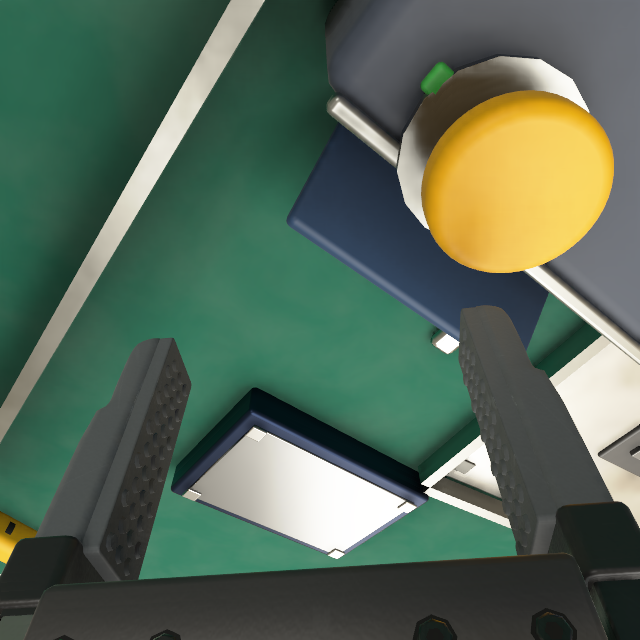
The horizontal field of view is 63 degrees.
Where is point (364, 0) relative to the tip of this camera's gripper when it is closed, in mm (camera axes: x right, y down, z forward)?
(12, -90, 6)

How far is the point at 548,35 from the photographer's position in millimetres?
127

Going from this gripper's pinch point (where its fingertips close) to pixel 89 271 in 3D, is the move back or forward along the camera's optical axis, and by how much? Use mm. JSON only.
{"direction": "forward", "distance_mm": 83}

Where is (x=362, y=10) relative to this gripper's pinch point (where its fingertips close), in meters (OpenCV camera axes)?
(0.011, -0.085, 0.000)

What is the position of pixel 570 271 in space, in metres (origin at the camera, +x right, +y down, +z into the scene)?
(0.081, -0.016, 0.169)

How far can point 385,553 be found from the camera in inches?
17.13

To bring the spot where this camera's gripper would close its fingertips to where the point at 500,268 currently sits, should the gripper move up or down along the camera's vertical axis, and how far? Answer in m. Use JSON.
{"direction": "up", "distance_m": 0.020}

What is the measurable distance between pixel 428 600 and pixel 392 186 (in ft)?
0.57

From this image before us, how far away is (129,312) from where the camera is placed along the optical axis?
283mm

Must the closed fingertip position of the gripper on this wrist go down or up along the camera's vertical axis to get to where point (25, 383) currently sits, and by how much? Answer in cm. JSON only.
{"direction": "down", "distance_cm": 2.4}

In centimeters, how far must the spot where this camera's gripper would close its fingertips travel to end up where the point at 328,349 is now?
16.9

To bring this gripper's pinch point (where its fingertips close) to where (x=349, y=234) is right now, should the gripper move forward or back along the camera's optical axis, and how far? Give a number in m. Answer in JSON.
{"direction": "forward", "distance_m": 0.071}

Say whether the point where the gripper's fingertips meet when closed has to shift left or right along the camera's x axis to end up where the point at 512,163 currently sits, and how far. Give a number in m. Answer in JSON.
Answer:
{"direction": "right", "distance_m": 0.044}

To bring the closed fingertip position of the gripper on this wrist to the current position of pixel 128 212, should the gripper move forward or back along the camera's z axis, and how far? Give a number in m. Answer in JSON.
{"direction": "forward", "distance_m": 0.067}

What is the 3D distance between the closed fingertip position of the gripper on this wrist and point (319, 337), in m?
0.16

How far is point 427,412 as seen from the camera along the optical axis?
331 mm

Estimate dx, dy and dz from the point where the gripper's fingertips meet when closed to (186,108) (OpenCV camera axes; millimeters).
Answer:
(-44, -78, 44)

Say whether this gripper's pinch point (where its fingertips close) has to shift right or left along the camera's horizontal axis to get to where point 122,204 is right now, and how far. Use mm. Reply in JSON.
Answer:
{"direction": "left", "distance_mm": 74}

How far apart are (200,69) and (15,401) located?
189 millimetres
